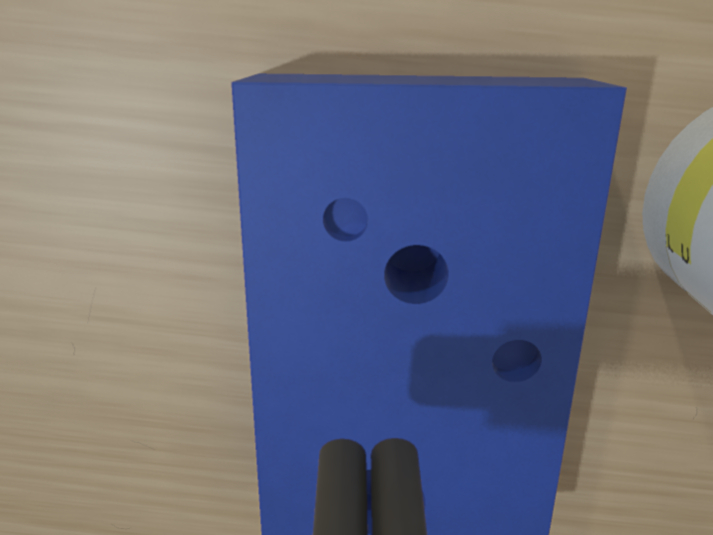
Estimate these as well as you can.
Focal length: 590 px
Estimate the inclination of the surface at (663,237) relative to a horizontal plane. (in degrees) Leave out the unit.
89
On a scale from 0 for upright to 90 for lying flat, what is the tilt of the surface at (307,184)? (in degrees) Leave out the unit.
90
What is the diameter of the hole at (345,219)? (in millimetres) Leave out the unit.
11
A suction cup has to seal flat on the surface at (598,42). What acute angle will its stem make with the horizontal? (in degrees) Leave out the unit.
90
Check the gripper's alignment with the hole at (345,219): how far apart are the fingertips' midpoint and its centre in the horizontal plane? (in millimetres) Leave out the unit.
45
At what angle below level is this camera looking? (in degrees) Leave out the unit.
68
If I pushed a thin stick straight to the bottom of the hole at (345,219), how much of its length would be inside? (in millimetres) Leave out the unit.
4
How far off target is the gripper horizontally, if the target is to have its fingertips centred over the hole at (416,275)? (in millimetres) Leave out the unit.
32
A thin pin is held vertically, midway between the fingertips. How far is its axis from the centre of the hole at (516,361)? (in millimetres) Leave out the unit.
38
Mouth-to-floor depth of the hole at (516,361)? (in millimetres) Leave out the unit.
6
